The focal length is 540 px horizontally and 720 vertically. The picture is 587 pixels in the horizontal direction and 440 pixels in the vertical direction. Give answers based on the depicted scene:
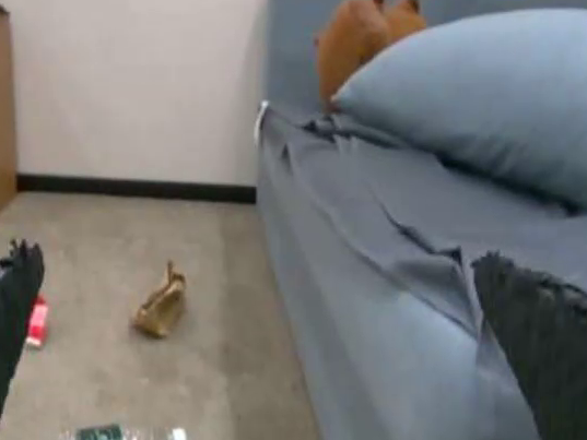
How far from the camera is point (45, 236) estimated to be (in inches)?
55.70

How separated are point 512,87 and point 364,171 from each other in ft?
0.730

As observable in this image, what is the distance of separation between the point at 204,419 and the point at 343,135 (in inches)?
18.30

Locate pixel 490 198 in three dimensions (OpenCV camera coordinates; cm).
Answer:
(25.5, -2.0, 74.6)

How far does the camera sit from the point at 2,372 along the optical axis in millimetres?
90

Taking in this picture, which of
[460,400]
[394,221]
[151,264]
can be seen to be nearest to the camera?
[460,400]

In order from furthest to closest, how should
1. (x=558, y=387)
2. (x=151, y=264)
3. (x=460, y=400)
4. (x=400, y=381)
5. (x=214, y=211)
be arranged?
(x=214, y=211), (x=151, y=264), (x=400, y=381), (x=460, y=400), (x=558, y=387)

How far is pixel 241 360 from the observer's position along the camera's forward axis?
3.344 ft

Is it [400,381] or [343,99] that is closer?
[400,381]

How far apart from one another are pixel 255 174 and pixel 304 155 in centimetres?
98.7

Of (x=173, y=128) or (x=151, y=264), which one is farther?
(x=173, y=128)

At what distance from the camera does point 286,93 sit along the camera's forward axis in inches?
66.61

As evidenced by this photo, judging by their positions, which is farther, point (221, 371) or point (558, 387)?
point (221, 371)

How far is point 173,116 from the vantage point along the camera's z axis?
180.2 centimetres

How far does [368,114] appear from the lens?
1.067 meters

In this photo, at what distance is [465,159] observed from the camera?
89.7 cm

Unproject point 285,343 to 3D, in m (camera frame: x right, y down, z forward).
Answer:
(-0.018, 0.193, 1.103)

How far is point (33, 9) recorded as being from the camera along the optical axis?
1.662 metres

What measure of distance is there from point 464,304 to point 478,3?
4.815 feet

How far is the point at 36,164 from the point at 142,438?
1225 millimetres

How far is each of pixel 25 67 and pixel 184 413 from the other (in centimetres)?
125.7

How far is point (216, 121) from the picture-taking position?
1834mm

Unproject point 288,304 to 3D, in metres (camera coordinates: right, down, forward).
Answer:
(-0.014, 0.129, 1.085)
